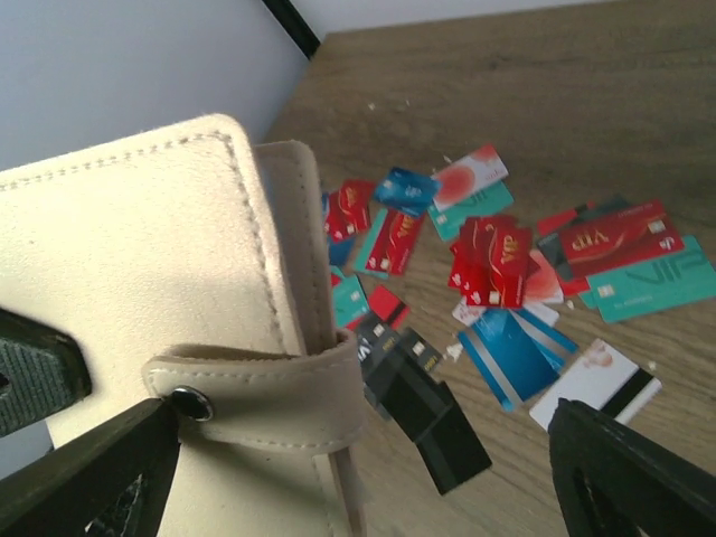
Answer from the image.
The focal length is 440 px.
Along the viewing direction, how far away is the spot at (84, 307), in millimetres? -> 94 millimetres
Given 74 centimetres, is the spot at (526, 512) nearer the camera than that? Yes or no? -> yes
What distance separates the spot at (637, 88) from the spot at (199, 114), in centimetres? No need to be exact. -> 64 centimetres
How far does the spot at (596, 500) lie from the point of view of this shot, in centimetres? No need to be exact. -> 8 centimetres
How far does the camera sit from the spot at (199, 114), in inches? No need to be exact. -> 29 inches
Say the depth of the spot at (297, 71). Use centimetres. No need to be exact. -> 86 centimetres
